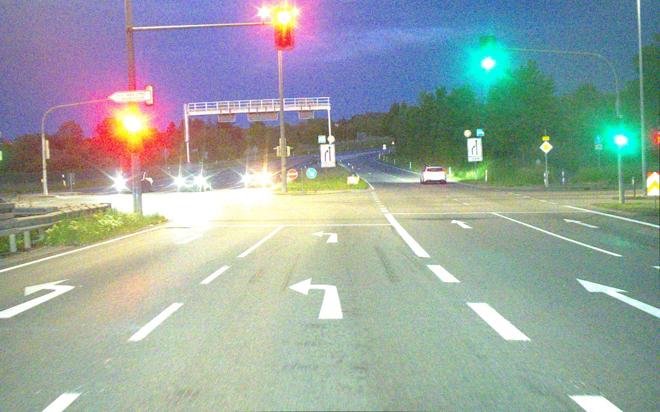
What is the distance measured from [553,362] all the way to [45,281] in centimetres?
962

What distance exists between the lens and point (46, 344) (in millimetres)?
10795

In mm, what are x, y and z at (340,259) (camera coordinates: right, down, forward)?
(233, 1069, 21978)

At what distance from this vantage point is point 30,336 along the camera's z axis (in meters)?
11.3

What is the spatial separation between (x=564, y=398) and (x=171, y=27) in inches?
1237

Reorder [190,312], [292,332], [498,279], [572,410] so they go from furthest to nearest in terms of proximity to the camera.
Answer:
[498,279] → [190,312] → [292,332] → [572,410]

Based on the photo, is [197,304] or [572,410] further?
[197,304]

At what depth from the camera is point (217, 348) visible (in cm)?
1055

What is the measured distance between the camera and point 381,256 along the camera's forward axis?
882 inches

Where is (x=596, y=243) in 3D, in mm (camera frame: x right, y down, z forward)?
(5991, 914, 26214)

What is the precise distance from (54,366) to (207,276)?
28.5 ft

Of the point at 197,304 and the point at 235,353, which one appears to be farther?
the point at 197,304

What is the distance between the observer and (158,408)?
7.80 metres

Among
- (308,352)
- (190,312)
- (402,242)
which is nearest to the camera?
(308,352)

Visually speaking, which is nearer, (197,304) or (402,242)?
(197,304)

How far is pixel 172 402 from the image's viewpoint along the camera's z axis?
26.3ft

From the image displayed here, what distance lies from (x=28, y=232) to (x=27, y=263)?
2.94m

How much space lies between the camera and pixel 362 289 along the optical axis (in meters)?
16.0

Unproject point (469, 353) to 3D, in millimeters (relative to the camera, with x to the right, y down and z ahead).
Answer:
(1260, 1340, 10494)

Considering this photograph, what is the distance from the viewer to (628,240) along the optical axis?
90.0 feet

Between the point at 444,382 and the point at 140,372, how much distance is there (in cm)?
238

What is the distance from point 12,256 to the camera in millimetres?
22989

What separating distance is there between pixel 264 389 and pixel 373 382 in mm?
823
